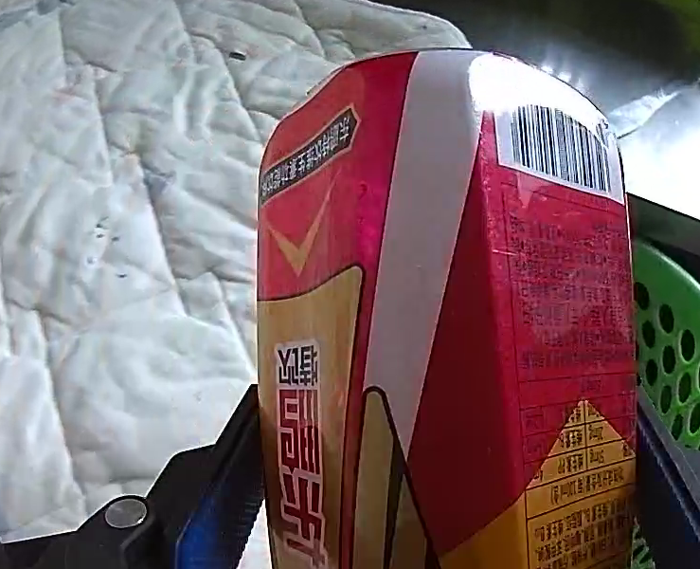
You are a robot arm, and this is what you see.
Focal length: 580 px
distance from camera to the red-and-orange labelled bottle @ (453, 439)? 7.5 cm.
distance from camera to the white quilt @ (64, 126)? 26.4 cm.
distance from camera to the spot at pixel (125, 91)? 28.1 cm.
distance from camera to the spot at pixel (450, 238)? 7.8 cm.
